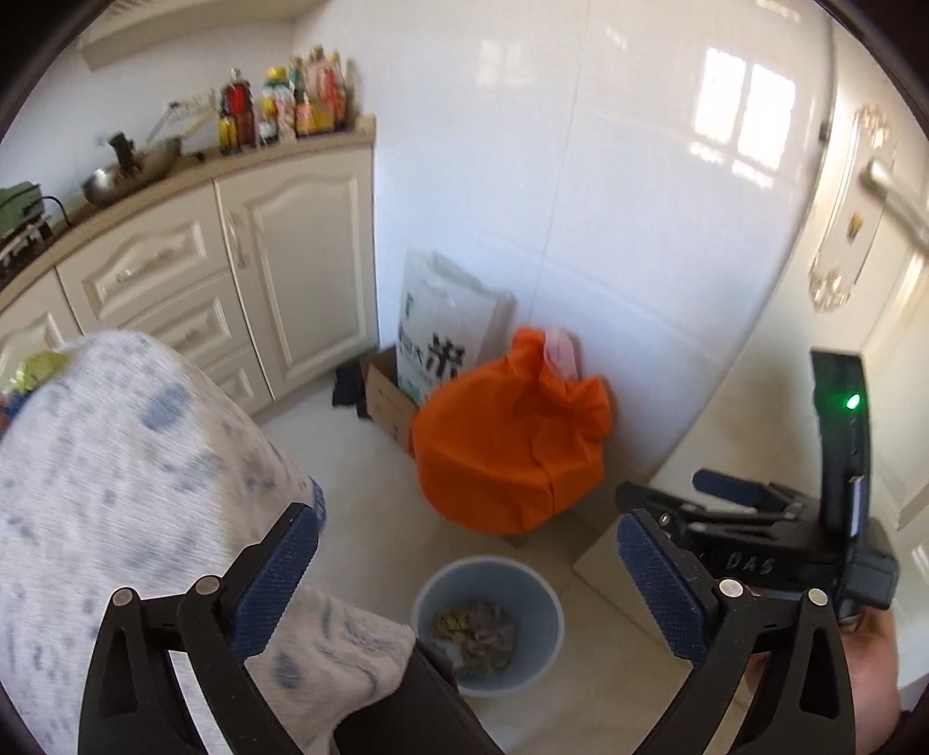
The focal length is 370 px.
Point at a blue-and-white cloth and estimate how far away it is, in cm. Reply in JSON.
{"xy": [185, 481], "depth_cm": 14.5}
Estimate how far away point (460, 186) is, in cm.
64.3
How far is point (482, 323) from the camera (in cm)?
69.0
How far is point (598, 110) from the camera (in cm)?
38.2
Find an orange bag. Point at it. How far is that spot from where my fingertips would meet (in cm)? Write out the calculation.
Where the fingertips would meet: pixel (464, 500), depth ≈ 13.1 cm
Orange bag: pixel (508, 441), depth ≈ 64.3 cm
Forward = object depth - fingertip depth = 64.3 - 13.1 = 51.2 cm
Right of the fingertips ≈ 7.6 cm
Down from the fingertips ≈ 2.9 cm
Total distance = √(forward² + right² + down²) = √(51.2² + 7.6² + 2.9²) = 51.8 cm
